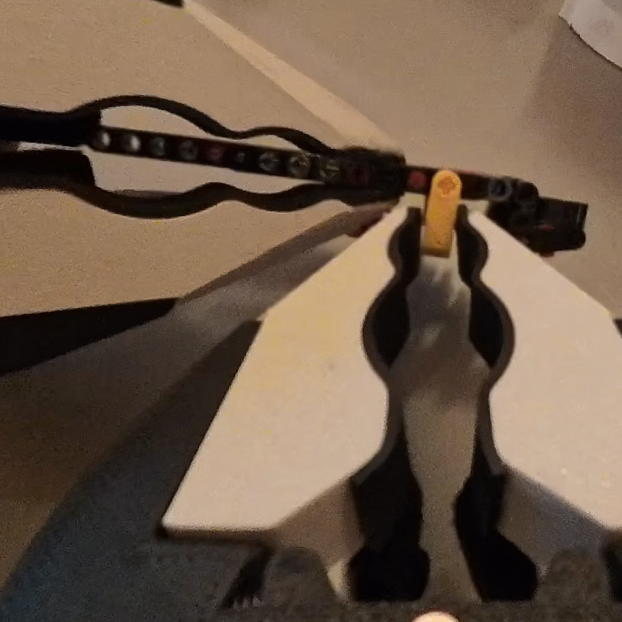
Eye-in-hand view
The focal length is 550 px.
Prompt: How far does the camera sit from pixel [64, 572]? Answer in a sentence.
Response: Pixel [64, 572] has a depth from the camera of 7.0 centimetres.

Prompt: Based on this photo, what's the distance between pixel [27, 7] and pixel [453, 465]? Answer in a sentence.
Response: Pixel [27, 7] and pixel [453, 465] are 17.0 centimetres apart.

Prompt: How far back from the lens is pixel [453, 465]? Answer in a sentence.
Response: The camera is separated from pixel [453, 465] by 19.3 centimetres.

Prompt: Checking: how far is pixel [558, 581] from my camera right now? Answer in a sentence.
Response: The camera depth at pixel [558, 581] is 5.5 centimetres.

